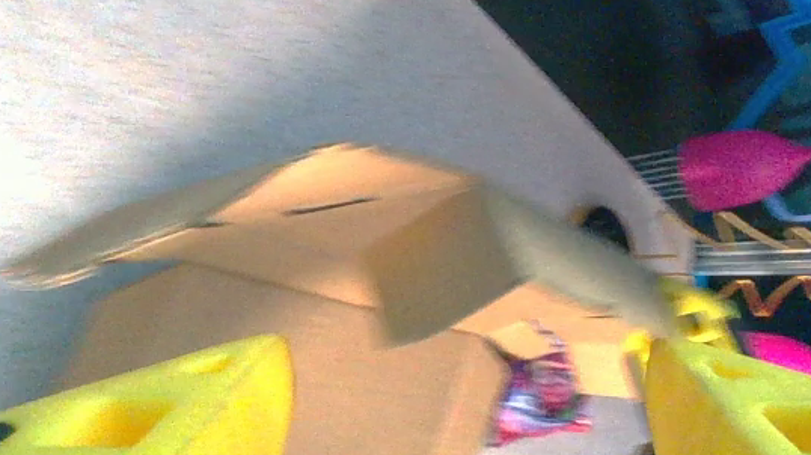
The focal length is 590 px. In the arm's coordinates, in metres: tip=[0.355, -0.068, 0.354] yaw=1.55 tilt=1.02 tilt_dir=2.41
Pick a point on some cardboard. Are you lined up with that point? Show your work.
Cardboard: pixel (385, 283)
Where the gripper would land, going straight down: (24, 313)
Gap right in the picture ≈ 0.062 m
Gap up in the picture ≈ 0.015 m
Picture right, in the arm's axes = (cos(yaw), sin(yaw)) = (cos(1.55), sin(1.55)) = (0.021, 1.000)
Picture up, in the arm's axes = (-sin(yaw), cos(yaw)) = (-1.000, 0.021)
Move = gap right × picture right + gap up × picture up = 0.062 × (0.021, 1.000) + 0.015 × (-1.000, 0.021) = (-0.014, 0.062) m
New position = tip + move = (0.355, -0.068) + (-0.014, 0.062) = (0.341, -0.006) m
Distance to move = √((-0.014)² + 0.062²) = 0.064 m
Lined up (within 0.02 m)? 0.064 ≥ 0.02, so no
